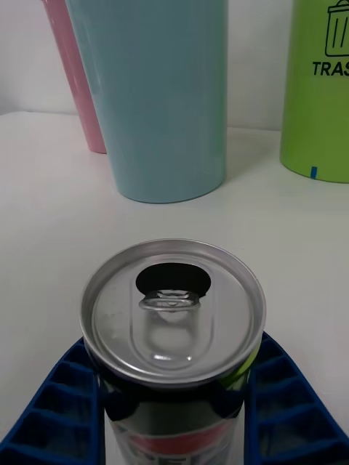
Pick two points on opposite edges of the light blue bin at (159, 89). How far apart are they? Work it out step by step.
True size ≈ 14.0 cm
Opposite edges: (94, 101), (225, 101)
Apparent size = 225 - 94 = 131 px
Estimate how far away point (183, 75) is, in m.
0.259
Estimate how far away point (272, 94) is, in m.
0.474
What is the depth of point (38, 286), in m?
0.244
